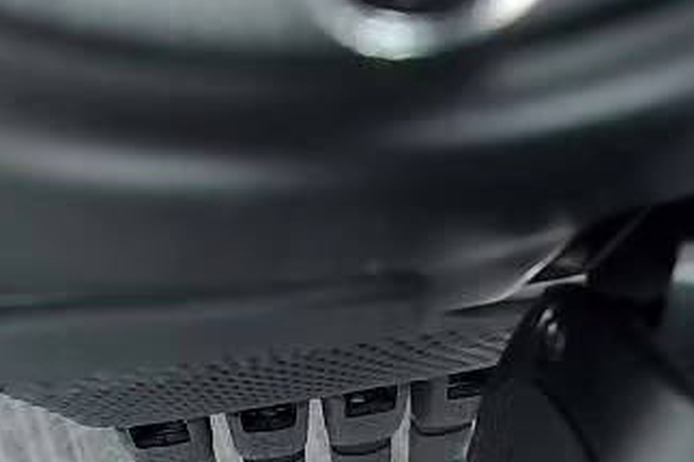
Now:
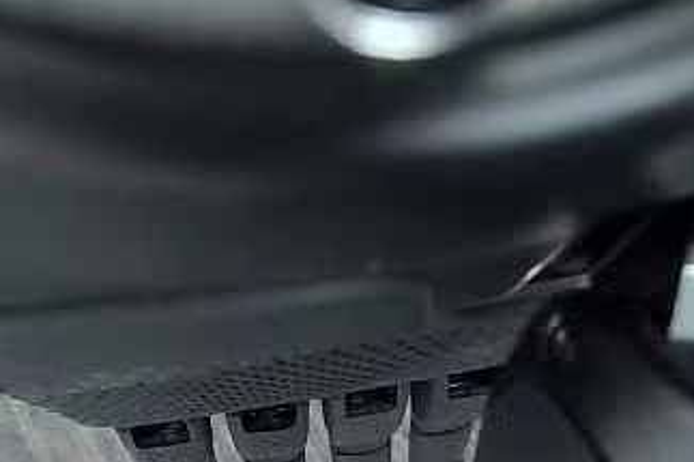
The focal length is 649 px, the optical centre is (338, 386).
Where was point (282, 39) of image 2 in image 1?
moved
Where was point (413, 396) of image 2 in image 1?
on the gripper
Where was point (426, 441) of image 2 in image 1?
on the gripper
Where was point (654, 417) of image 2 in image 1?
on the gripper
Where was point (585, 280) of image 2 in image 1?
on the gripper
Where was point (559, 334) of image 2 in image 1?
on the gripper
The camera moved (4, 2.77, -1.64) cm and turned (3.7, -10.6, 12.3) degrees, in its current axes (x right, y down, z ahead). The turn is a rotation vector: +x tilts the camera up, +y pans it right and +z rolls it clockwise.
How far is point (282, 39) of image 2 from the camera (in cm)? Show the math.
Match in image 1: it moved, so can't triangulate
Depth ~ 4.6 cm
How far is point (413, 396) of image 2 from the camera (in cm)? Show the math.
Match in image 1: it moves with the camera, so can't triangulate
Depth ~ 12.3 cm
